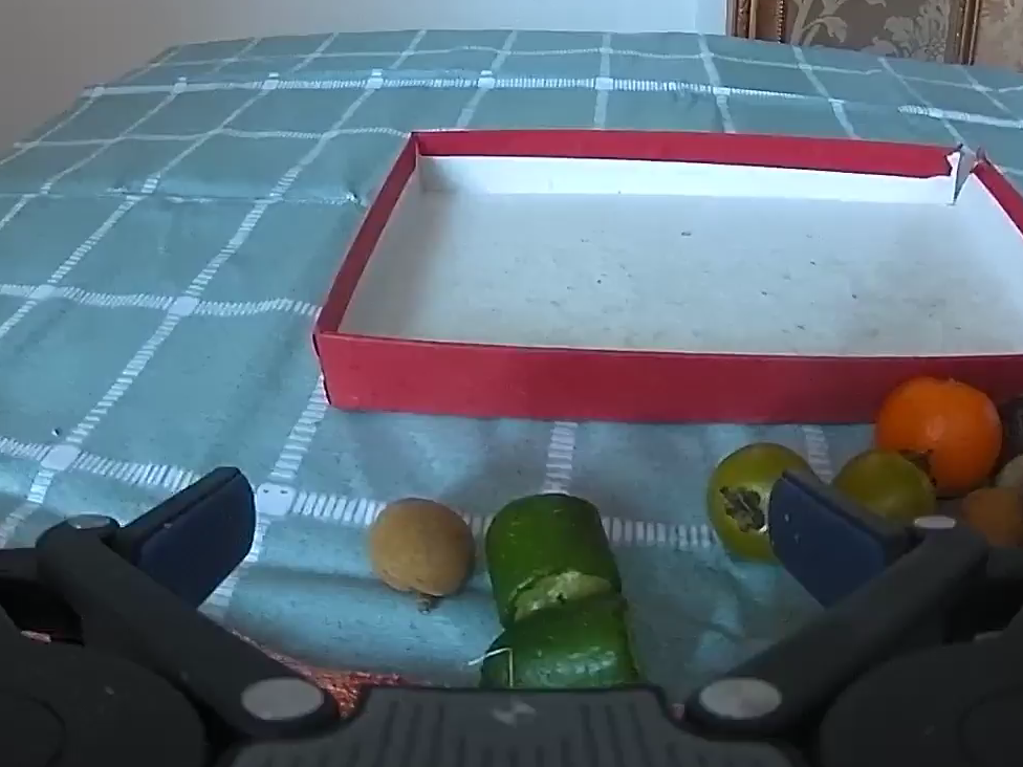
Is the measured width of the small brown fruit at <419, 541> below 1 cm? no
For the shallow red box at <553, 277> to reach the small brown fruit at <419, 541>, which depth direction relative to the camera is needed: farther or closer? closer
